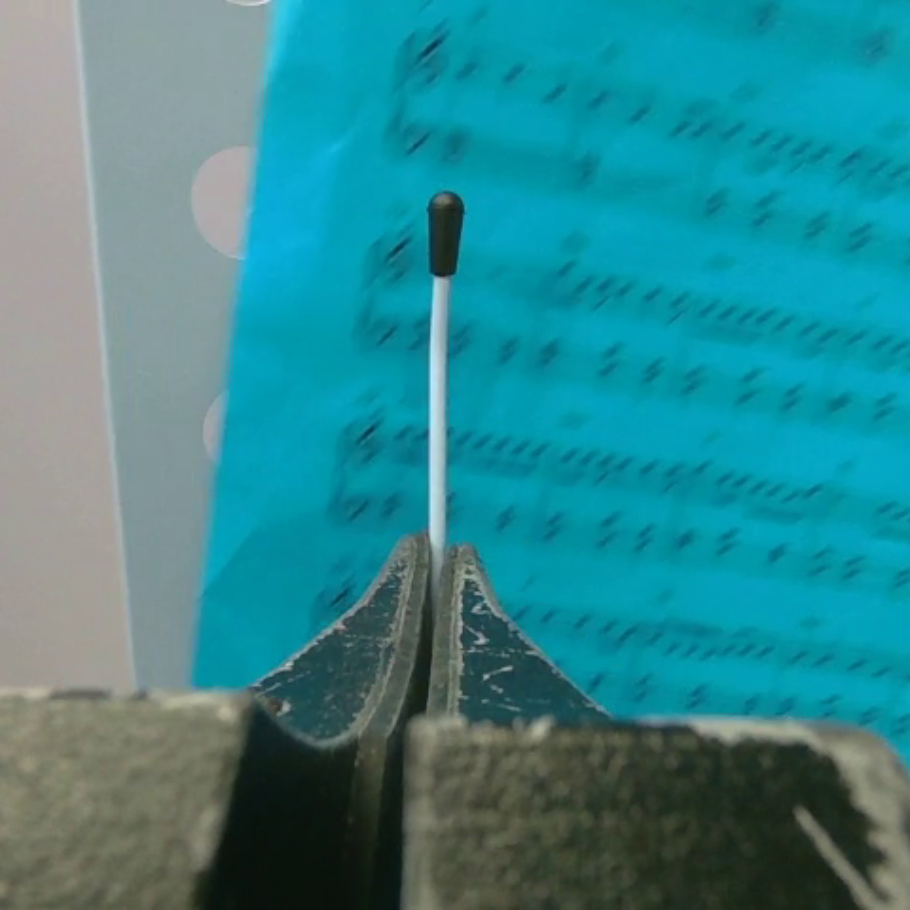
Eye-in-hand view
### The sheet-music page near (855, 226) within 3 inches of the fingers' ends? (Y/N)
N

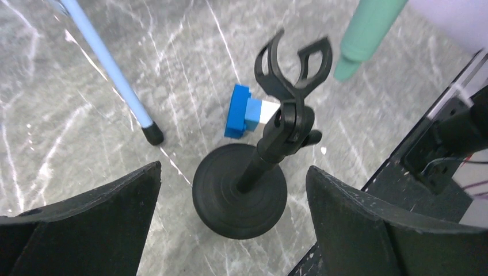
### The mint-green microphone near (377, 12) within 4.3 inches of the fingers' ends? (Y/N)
N

